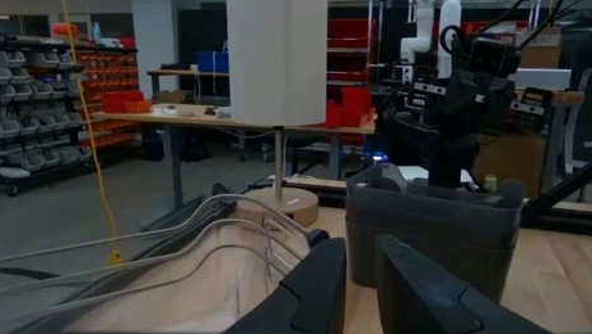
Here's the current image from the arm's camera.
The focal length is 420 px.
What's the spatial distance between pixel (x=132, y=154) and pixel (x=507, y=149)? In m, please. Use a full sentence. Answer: The segment joining pixel (x=132, y=154) and pixel (x=507, y=149) has a length of 4.5 meters.
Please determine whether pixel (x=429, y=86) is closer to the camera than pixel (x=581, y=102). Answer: yes
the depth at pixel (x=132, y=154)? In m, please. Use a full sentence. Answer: Pixel (x=132, y=154) lies at roughly 5.4 meters from the camera.
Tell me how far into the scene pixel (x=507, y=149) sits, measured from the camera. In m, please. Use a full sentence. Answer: The camera is separated from pixel (x=507, y=149) by 2.3 meters.
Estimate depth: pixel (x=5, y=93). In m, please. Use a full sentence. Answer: From the lens, pixel (x=5, y=93) is about 4.2 meters away.
